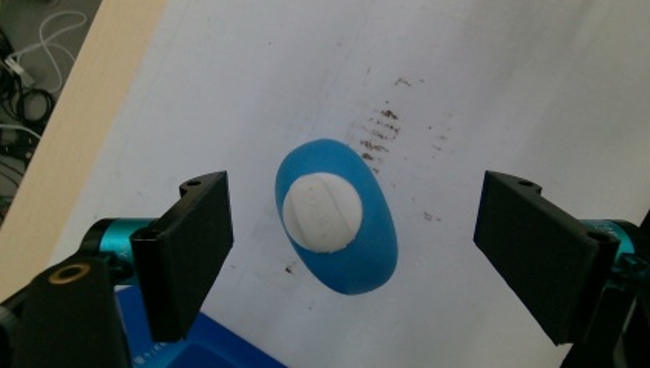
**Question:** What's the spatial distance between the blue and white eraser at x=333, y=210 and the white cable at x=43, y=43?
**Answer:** 160.5 centimetres

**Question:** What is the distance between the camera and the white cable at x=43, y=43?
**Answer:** 122.5 centimetres

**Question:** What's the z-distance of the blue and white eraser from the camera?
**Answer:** 13.1 centimetres

